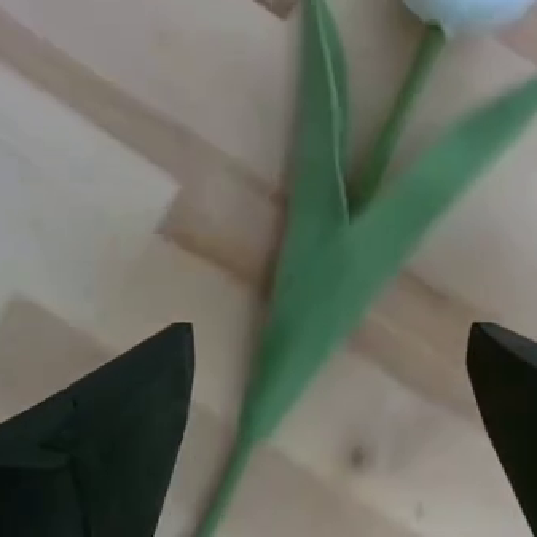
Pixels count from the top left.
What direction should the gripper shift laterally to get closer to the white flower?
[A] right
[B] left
A
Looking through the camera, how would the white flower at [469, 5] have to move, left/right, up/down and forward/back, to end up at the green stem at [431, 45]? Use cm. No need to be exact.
0 centimetres to the left / 0 centimetres down / 2 centimetres forward
